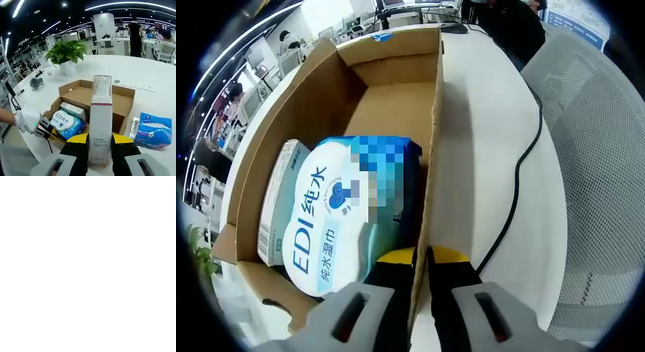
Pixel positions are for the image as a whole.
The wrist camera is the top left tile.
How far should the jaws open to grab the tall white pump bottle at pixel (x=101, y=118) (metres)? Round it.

0.03 m.

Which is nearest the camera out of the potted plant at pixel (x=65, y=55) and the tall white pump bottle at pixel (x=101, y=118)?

The tall white pump bottle.

